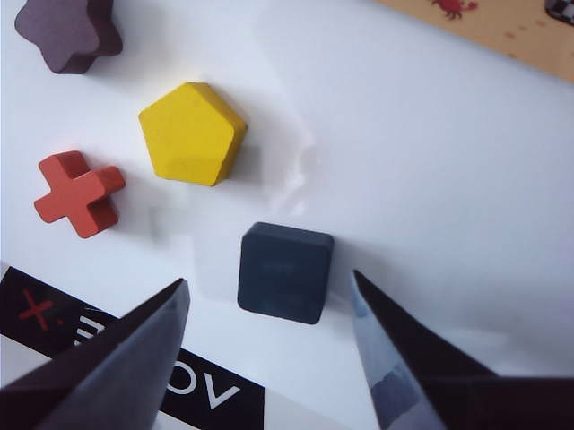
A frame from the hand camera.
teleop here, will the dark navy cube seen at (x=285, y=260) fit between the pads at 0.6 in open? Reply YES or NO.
NO
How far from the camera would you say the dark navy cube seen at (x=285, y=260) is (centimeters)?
14.3 cm
